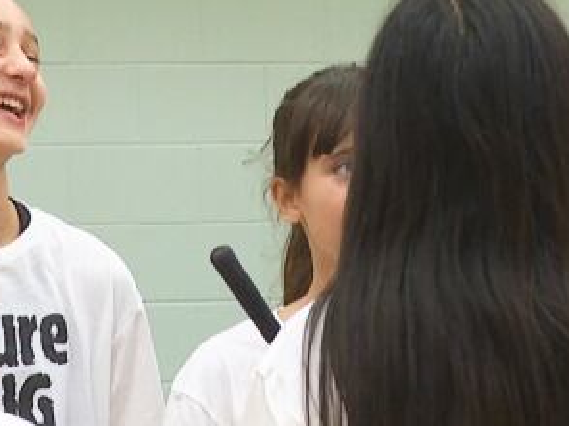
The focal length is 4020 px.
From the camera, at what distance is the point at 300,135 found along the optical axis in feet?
19.6

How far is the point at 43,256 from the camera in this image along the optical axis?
6200 mm

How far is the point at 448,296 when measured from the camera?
380cm

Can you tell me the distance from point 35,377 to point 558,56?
7.39ft

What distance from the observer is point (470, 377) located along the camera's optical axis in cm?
376

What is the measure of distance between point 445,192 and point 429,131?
62 mm

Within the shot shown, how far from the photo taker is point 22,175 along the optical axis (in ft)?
30.8

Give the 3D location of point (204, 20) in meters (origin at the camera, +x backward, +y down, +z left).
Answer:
(-9.58, -0.46, 0.19)

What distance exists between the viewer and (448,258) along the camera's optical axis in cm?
383

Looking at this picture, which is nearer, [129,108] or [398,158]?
[398,158]

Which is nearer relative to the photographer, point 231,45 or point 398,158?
point 398,158

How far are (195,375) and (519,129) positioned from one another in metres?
1.67

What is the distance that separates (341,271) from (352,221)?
0.05m

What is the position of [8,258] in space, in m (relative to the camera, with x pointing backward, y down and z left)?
(-6.14, 0.07, 0.42)

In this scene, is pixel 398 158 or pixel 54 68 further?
pixel 54 68

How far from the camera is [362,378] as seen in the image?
3.76 m

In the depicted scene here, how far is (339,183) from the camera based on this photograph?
5867mm

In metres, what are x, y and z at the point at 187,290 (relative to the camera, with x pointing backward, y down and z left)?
(-9.62, 0.19, 0.23)

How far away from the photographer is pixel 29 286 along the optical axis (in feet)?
20.1

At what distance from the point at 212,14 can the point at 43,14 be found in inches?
17.6

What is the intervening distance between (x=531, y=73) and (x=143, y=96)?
5.66 metres
